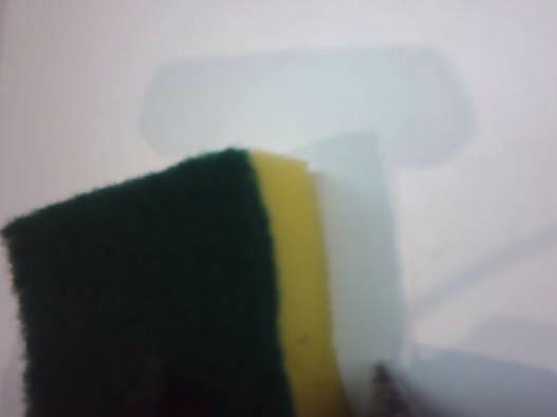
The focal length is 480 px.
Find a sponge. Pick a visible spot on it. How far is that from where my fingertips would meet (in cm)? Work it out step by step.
Where the fingertips would meet: pixel (274, 371), depth: about 9.6 cm
Sponge: pixel (144, 303), depth: about 9.3 cm
Forward = object depth - fingertip depth = 9.3 - 9.6 = -0.3 cm
Right of the fingertips: about -2.5 cm
Down from the fingertips: about -1.4 cm
Total distance = sqrt(forward^2 + right^2 + down^2) = sqrt((-0.3)^2 + (-2.5)^2 + (-1.4)^2) = 2.9 cm
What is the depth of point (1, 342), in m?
0.154
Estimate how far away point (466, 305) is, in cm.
9.8
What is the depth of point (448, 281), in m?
0.100
